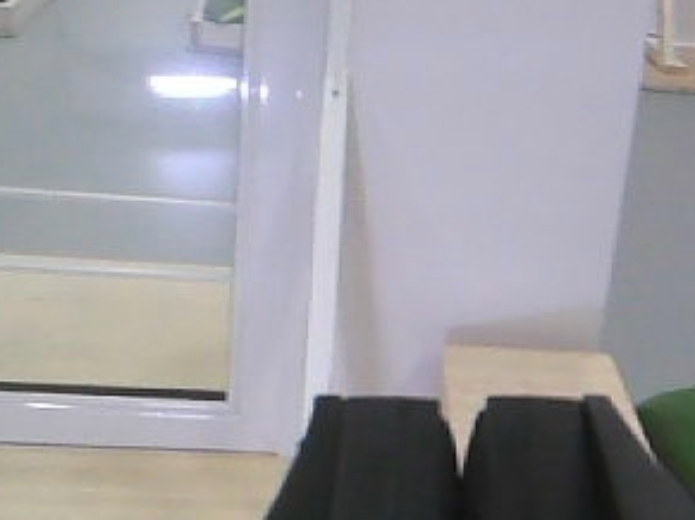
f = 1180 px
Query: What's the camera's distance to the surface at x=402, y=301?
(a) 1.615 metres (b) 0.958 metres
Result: a
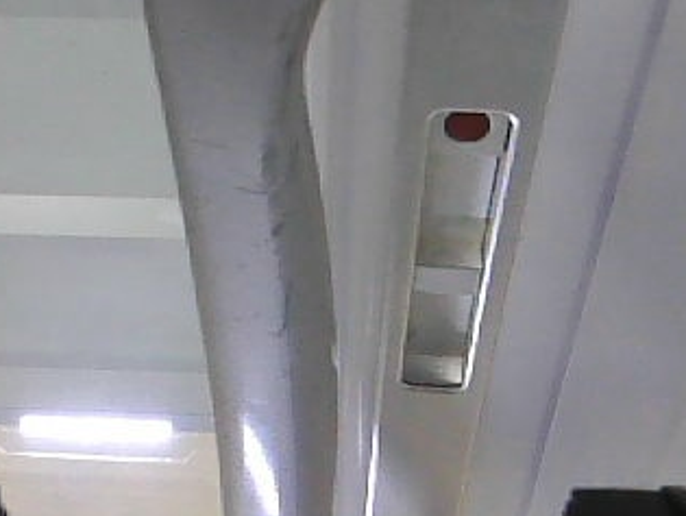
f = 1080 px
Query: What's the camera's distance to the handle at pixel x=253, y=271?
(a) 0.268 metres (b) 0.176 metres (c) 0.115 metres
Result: b
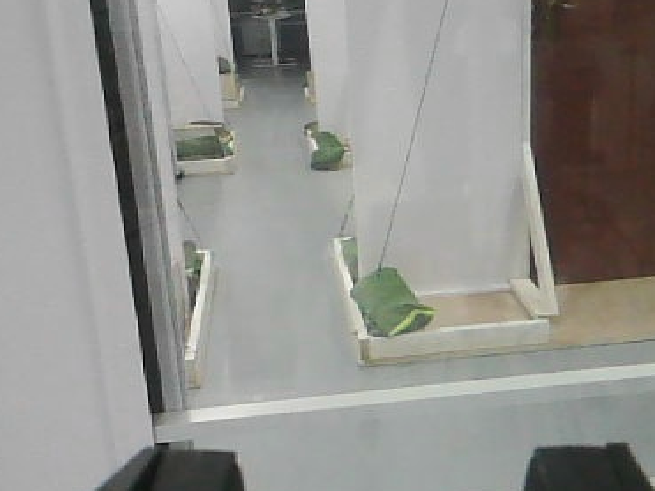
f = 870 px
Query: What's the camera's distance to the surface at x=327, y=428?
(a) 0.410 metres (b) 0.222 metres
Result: a
